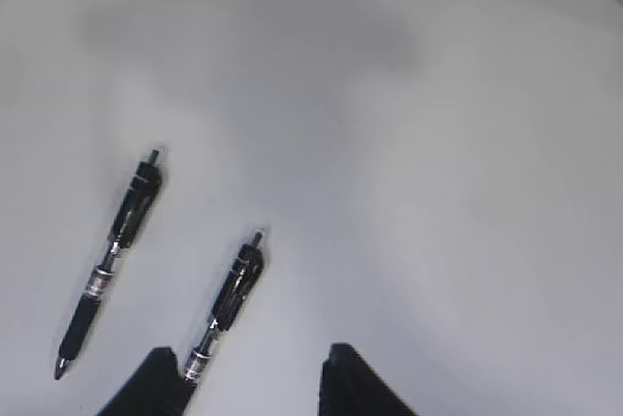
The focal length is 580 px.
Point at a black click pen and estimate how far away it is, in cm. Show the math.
Position in the image: (145, 186)
Edge pixels: (56, 378), (158, 156)
Apparent size = √((158 − 56)² + (378 − 156)²) = 244 px
Actual size ≈ 14.4 cm
Depth = focal length × actual size ÷ apparent size = 580 × 14.4 ÷ 244 = 34.2 cm
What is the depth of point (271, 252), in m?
0.319
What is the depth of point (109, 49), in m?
0.329
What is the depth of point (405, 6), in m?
0.291
